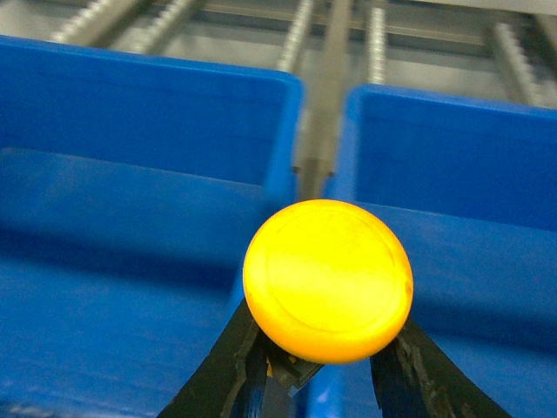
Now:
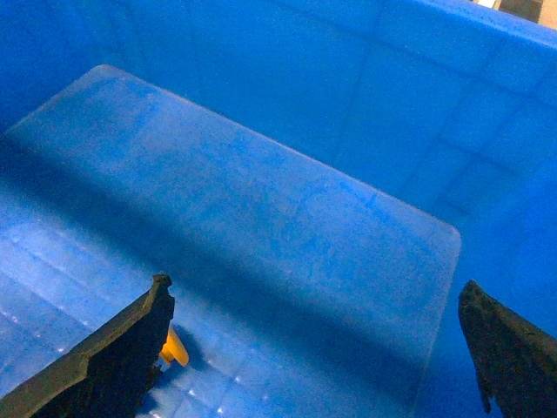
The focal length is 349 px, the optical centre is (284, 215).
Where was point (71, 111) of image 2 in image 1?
out of view
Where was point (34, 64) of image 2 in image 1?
out of view
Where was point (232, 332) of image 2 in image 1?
[136, 291]
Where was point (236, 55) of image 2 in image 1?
[96, 117]
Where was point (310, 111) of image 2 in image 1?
[156, 141]
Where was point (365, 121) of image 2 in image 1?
[188, 137]
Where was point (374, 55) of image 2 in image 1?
[170, 98]
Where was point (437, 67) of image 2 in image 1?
[203, 96]
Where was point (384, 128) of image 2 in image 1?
[200, 138]
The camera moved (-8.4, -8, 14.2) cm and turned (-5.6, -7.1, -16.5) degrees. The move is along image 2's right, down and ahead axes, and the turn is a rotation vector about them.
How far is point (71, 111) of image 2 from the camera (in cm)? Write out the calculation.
Match in image 1: out of view, so can't triangulate
Estimated depth ~ 33.0 cm
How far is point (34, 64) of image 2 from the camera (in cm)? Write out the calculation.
Match in image 1: out of view, so can't triangulate
Estimated depth ~ 30.7 cm
